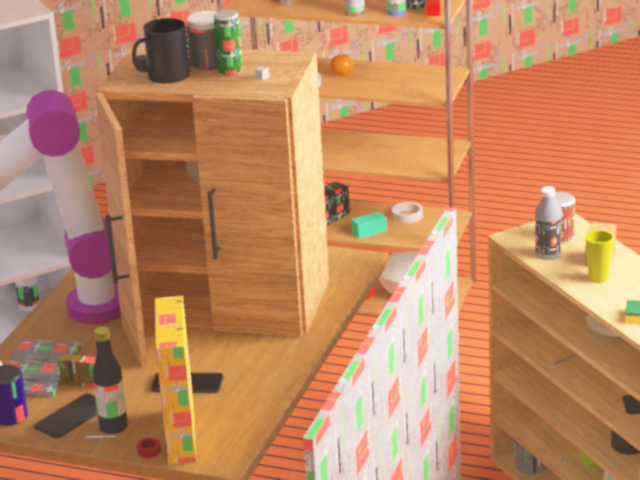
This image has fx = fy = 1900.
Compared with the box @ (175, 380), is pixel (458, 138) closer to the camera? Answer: no
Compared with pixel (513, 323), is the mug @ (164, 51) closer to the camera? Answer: yes
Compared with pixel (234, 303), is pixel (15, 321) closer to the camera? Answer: no
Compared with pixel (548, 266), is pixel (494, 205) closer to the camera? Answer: no
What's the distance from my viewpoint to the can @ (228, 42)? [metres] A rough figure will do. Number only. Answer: 4.0
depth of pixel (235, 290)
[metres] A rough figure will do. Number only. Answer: 4.2
